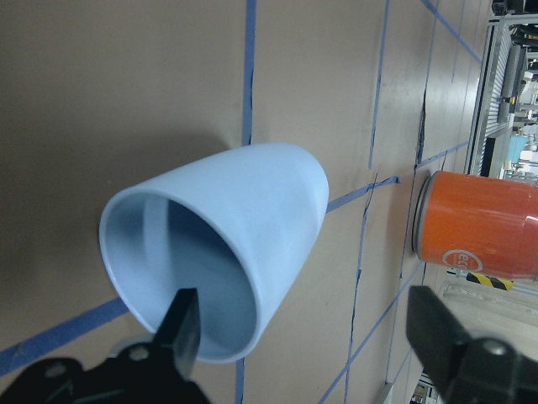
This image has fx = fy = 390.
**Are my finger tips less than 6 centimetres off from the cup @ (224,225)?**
yes

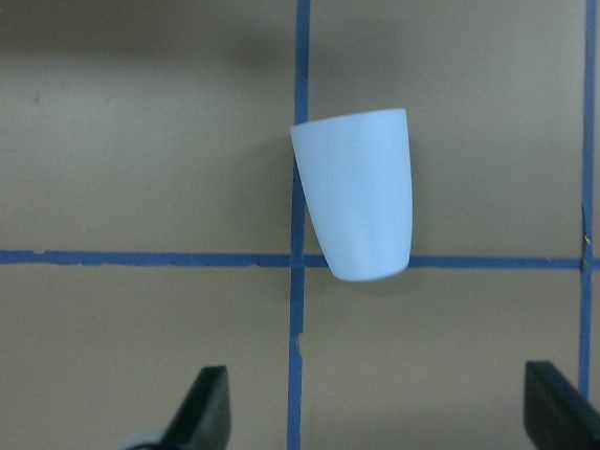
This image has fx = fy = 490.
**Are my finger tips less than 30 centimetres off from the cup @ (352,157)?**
yes

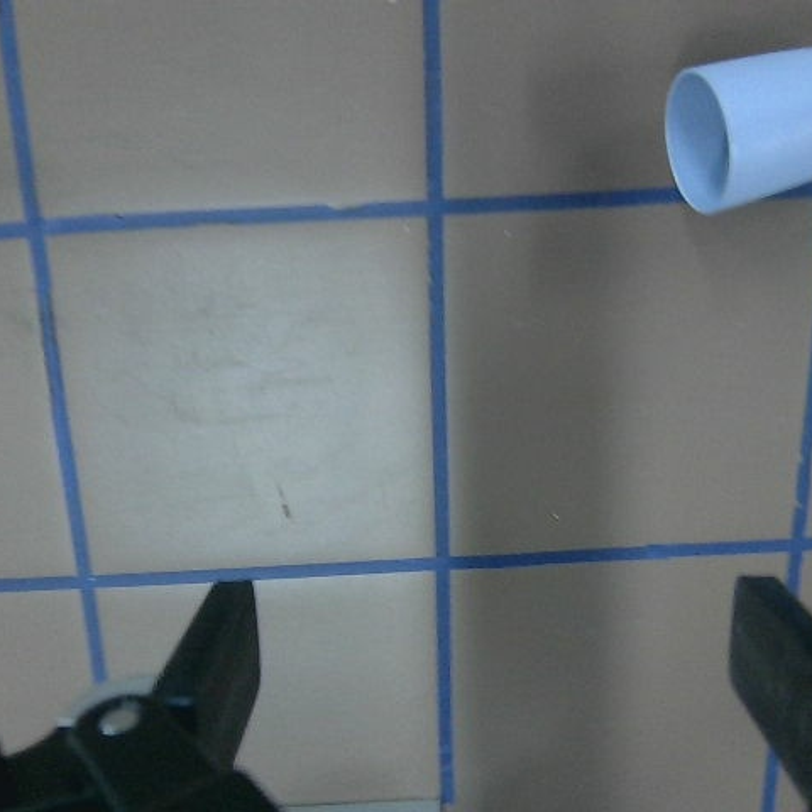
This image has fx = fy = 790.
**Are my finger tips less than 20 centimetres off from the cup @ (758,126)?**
no

